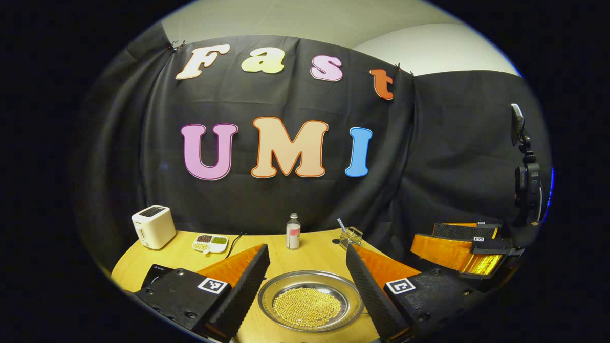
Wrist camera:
- Could you figure out which of the point at (279, 119) and the wooden table seen at (319, 255) is farther away?
(A) the wooden table seen at (319, 255)
(B) the point at (279, 119)
- B
- Measure how far the wooden table seen at (319, 255) and the point at (308, 253) are from each other.
(A) 3.1 cm
(B) 7.5 cm
(C) 4.8 cm
- C
- Give the depth of the point at (229, 81) relative to the camera.
(A) 61.2 cm
(B) 121.9 cm
(C) 30.7 cm
- A
- How far is the point at (384, 156) from me, looking through this camera?
(A) 80.0 cm
(B) 36.4 cm
- A
- Next, the distance between the point at (384, 156) and the point at (392, 191).
(A) 53.5 cm
(B) 11.8 cm
(C) 5.5 cm
(D) 25.1 cm
- D
- How much extra depth does the point at (382, 231) have over the point at (179, 167)?
(A) 17.6 cm
(B) 27.8 cm
(C) 11.1 cm
- B
- Say the depth of the point at (392, 191).
(A) 124.1 cm
(B) 85.7 cm
- B
- Estimate how far from the lens the point at (308, 253) is.
(A) 30.7 cm
(B) 59.4 cm
- B
